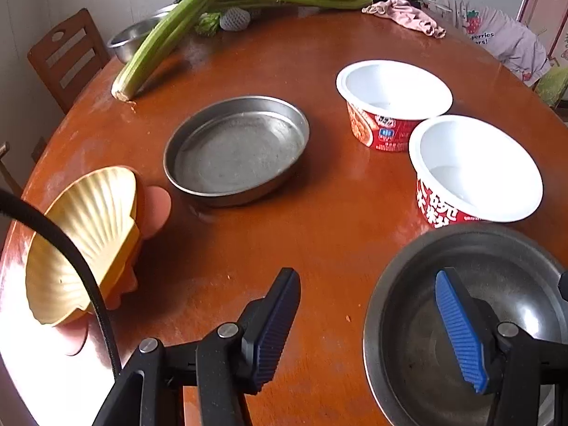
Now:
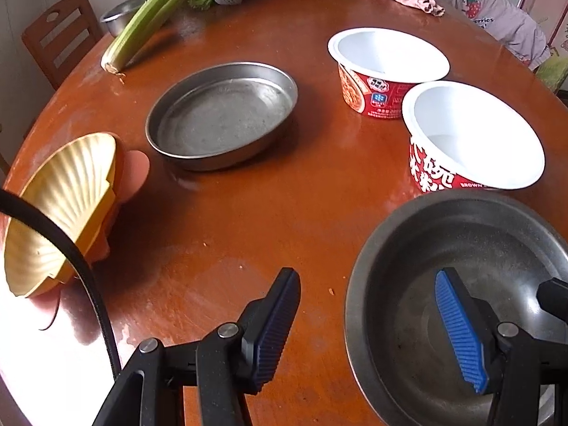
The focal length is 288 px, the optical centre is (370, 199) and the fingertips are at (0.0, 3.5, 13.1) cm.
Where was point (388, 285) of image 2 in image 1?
[400, 312]
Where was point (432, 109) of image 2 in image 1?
[436, 144]
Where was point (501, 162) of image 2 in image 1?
[502, 192]
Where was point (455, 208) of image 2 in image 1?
[460, 241]
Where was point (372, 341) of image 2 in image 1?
[386, 360]
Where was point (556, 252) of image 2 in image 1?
[552, 276]
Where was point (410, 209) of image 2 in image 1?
[418, 244]
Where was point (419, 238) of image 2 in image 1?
[428, 268]
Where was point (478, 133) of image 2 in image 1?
[480, 164]
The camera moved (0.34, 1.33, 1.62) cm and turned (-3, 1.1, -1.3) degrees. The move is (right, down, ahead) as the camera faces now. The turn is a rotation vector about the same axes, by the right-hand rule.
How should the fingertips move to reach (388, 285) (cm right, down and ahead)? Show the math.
Same point in image 1: (400, 312)
Lens distortion: too large to triangulate
Depth ≈ 14.6 cm
Right of the camera ≈ 1.0 cm
Down from the camera ≈ 4.5 cm
From the fingertips = (right, down, depth) − fingertips = (1.0, 4.5, 14.6) − (0.0, 3.5, 13.1) = (1.0, 1.0, 1.5) cm
Is that point where the fingertips would close? maybe
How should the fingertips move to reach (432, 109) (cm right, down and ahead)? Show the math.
Same point in image 1: (436, 144)
Lens distortion: too large to triangulate
Depth ≈ 21.4 cm
Right of the camera ≈ 4.8 cm
Down from the camera ≈ -7.1 cm
From the fingertips = (right, down, depth) − fingertips = (4.8, -7.1, 21.4) − (0.0, 3.5, 13.1) = (4.8, -10.6, 8.3) cm
Is that point where the fingertips would close? no
